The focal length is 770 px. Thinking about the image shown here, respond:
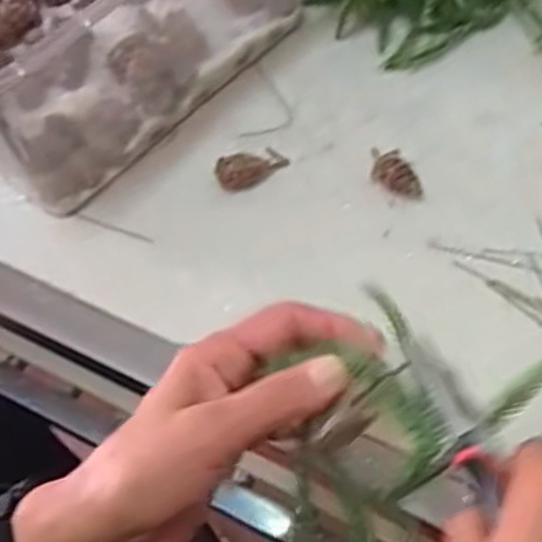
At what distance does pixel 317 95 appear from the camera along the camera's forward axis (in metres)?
0.573

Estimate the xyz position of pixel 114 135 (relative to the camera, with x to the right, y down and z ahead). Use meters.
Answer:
(-0.103, -0.088, 0.520)

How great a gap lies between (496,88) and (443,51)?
5.0 centimetres

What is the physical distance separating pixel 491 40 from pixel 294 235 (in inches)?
9.17

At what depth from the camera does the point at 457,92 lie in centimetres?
57.6

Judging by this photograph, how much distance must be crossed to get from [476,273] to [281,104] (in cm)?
18.8

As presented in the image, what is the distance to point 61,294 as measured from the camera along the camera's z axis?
487 mm

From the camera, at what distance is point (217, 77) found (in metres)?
0.566

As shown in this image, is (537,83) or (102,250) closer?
(102,250)

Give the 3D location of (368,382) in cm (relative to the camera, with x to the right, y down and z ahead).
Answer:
(3.8, 4.4, 30.3)

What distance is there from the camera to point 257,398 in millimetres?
293

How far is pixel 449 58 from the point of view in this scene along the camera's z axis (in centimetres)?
59.2

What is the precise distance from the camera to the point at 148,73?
511mm

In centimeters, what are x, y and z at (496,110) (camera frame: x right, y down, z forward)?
(16.2, -11.5, 56.6)

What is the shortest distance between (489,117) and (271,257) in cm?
20.0

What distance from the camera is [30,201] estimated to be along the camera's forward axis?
52.4cm

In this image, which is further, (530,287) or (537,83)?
(537,83)

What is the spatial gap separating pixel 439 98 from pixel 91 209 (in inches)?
10.33

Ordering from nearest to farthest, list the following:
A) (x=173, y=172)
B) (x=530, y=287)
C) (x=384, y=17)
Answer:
(x=530, y=287) < (x=173, y=172) < (x=384, y=17)

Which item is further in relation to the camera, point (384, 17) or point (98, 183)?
point (384, 17)

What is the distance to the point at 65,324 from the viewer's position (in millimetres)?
476

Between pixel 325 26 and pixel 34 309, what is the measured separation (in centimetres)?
31.1

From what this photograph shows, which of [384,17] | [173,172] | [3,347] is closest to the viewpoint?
[173,172]
